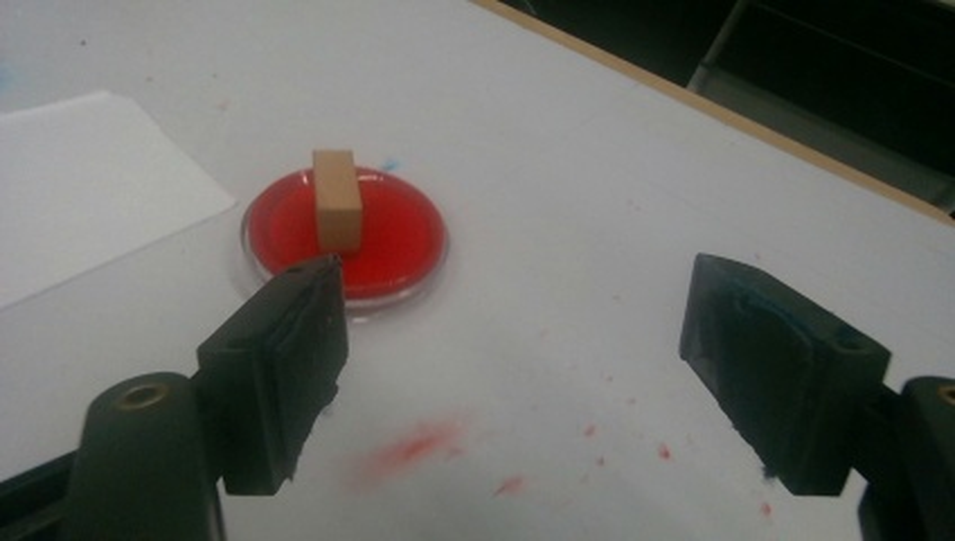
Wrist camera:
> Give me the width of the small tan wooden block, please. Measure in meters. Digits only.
0.015
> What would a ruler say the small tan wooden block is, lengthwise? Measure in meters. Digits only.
0.039
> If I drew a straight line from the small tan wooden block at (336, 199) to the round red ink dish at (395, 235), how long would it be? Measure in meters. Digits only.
0.036
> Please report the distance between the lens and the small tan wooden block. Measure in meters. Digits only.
0.168
